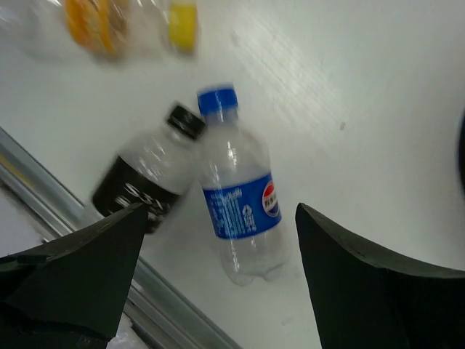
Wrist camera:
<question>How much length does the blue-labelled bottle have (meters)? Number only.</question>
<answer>0.147</answer>
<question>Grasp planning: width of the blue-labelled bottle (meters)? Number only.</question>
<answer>0.053</answer>
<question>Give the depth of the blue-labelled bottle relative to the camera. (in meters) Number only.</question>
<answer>0.206</answer>
